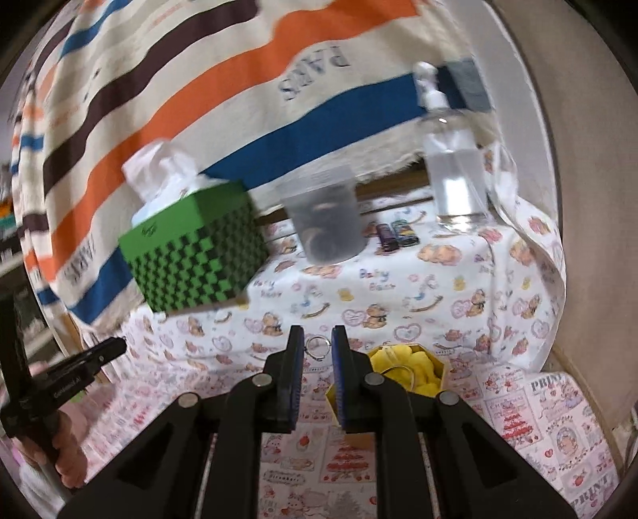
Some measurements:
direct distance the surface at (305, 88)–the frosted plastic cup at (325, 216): 176 millimeters
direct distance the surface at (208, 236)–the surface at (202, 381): 260 millimeters
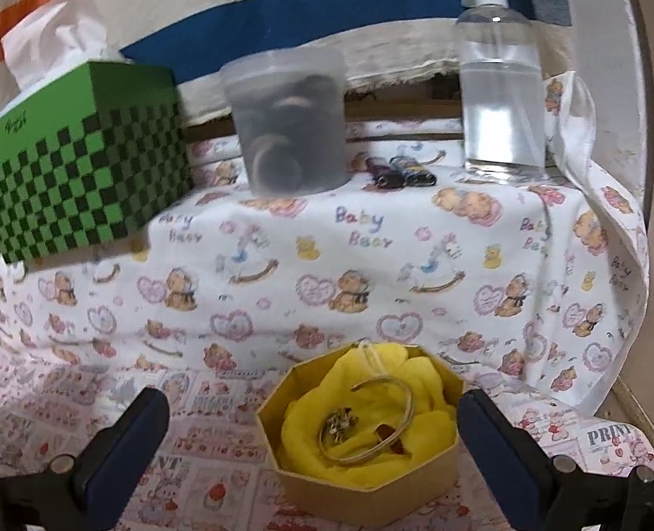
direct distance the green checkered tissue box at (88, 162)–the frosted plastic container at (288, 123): 142 millimeters
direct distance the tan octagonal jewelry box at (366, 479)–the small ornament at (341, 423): 52 millimeters
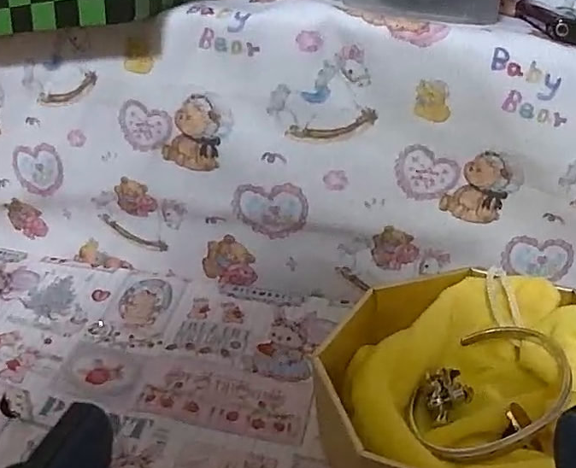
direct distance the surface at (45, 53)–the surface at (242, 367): 180 millimeters
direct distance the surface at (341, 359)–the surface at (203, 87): 131 millimeters
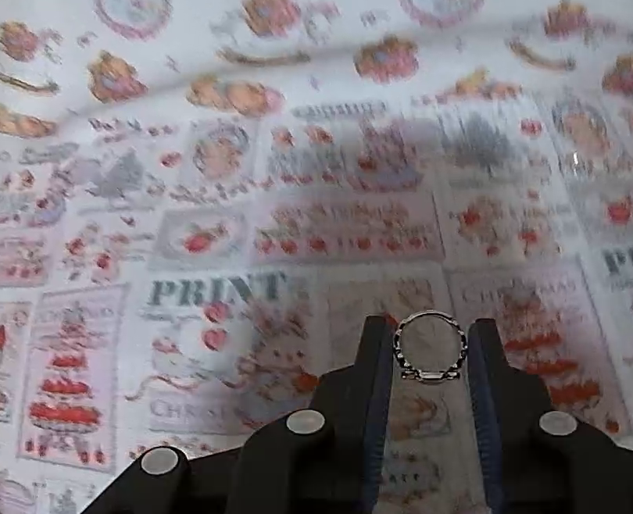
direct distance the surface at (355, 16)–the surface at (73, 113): 158 millimeters
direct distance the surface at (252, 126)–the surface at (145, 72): 59 millimeters
